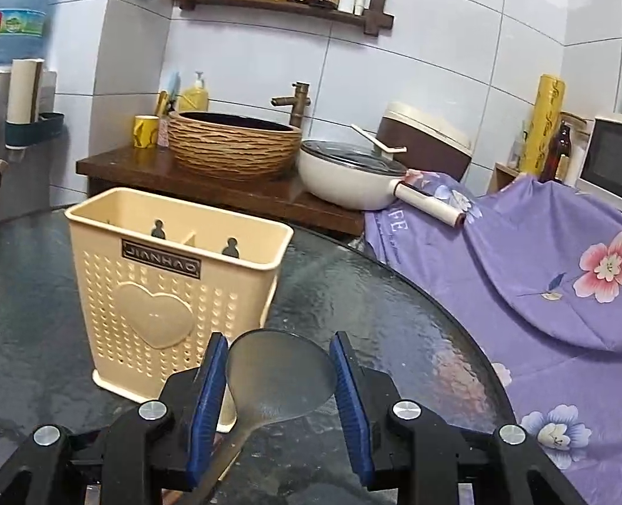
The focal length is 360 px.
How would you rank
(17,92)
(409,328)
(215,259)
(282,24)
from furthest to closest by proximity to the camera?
(282,24), (17,92), (409,328), (215,259)

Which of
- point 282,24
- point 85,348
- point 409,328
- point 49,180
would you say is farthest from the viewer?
point 282,24

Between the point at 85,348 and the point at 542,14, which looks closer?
the point at 85,348

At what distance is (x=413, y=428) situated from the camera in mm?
72

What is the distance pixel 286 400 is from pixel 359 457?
0.119 ft

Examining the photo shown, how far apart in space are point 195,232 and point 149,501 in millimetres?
229

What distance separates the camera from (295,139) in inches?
36.94

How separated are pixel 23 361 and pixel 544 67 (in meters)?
1.62

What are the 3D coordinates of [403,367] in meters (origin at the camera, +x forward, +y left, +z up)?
(0.387, -0.106, -0.129)

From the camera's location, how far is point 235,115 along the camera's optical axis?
1134mm

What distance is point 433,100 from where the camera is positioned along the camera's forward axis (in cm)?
114.5

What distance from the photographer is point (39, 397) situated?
0.724 ft

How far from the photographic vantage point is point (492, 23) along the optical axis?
1002 mm

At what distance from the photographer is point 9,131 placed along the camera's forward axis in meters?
0.64

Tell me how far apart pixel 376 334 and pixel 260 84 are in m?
1.04

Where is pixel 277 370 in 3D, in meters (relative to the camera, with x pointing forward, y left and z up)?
(0.106, 0.010, -0.036)

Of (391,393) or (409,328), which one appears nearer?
(391,393)

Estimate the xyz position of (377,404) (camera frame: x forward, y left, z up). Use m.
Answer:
(0.084, -0.017, -0.038)

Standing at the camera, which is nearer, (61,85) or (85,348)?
(85,348)

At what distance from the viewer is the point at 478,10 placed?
0.99 metres

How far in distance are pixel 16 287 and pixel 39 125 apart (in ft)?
2.09

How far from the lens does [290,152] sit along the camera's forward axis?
0.95 meters

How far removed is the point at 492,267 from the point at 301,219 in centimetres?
45.2
